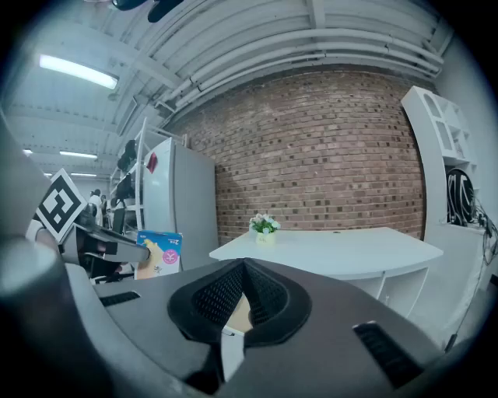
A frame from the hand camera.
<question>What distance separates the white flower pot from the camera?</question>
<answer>66.0 centimeters</answer>
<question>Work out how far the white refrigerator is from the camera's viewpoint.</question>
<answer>78.9 centimeters</answer>
